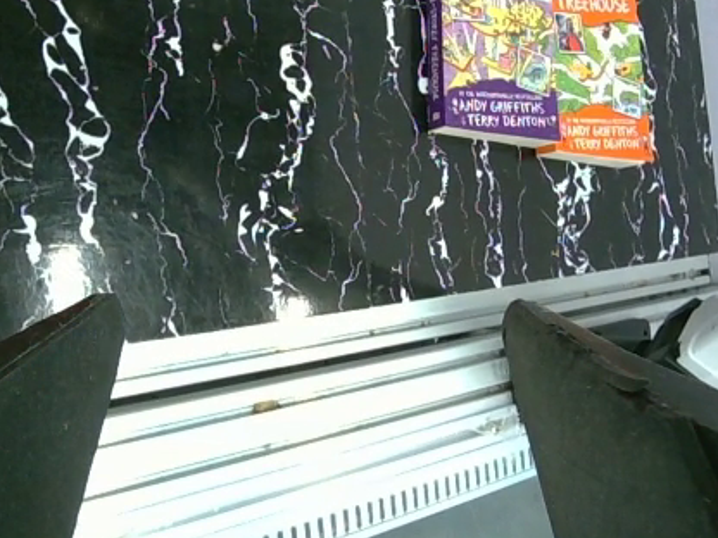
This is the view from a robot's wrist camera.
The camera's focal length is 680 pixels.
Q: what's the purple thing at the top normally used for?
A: It's a book, so it's for reading.
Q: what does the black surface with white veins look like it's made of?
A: It looks like polished black marble or a similar stone.
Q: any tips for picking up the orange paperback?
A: Grip it gently across its closed sides so the cover and pages don't bend or flop open.
Q: Which of the two, point (349, 75) or point (520, 7), is further from the camera?
A: point (520, 7)
Q: Say which is nearer to the lens: point (339, 33) or the orange book @ (596, 59).
A: point (339, 33)
